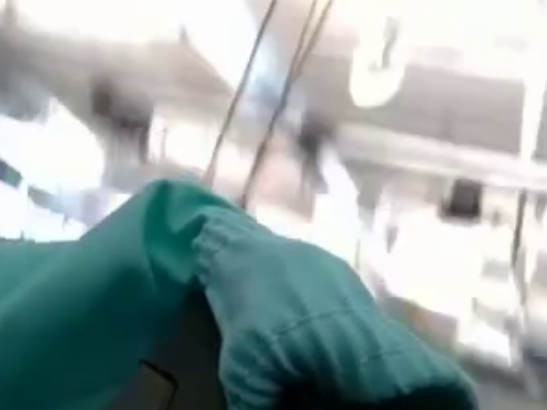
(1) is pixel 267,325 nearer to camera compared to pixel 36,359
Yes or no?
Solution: Yes.
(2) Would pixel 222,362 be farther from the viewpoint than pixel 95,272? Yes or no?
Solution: No.
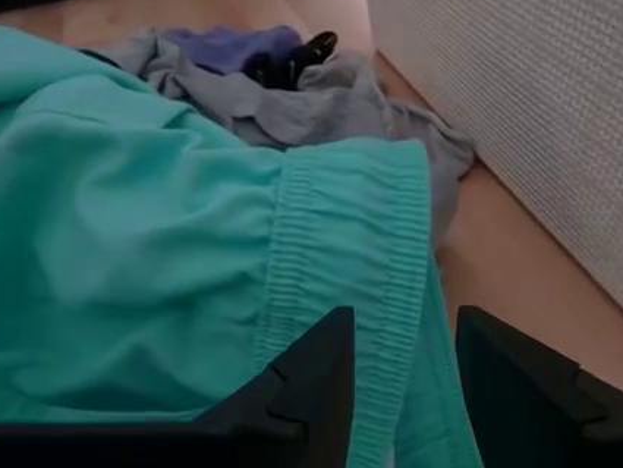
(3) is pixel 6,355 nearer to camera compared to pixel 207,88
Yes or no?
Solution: Yes.
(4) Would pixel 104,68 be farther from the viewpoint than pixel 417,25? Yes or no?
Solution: No.
